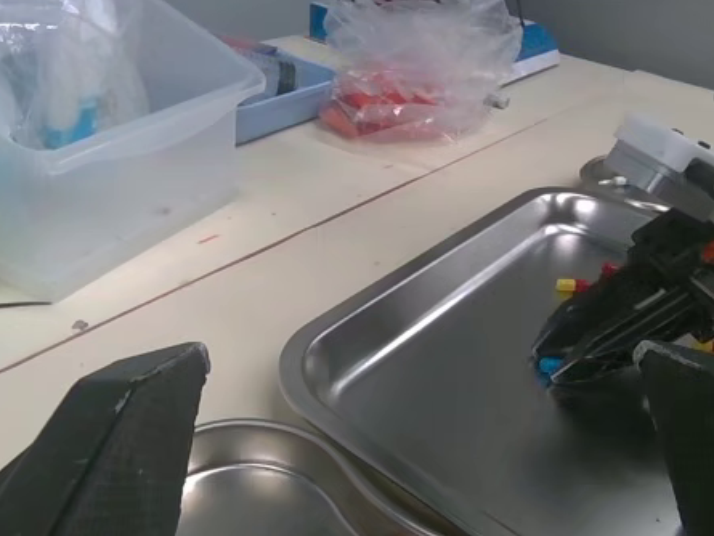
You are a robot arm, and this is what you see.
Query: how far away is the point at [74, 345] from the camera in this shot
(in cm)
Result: 31.6cm
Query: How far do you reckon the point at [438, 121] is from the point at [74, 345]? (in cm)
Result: 38.3cm
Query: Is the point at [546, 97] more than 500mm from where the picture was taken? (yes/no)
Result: yes
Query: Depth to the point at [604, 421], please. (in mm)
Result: 289mm
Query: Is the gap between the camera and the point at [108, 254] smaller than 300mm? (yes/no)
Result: no
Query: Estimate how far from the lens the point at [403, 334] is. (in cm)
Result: 33.9cm
